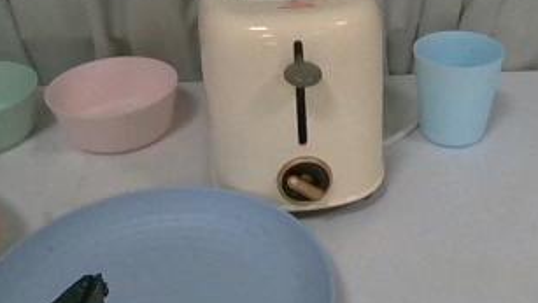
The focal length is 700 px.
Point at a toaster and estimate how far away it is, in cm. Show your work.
Location: (291, 62)
Endpoints: (202, 72), (382, 72)
Span in the image = 382 - 202 = 180 px
True span ≈ 12.7 cm
Distance = focal length · true span / span in the image = 700 · 12.7 / 180 = 49.4 cm
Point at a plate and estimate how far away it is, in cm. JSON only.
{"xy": [221, 298], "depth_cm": 45.8}
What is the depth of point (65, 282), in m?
0.474
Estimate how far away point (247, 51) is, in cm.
46.3
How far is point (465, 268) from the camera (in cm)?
48.5
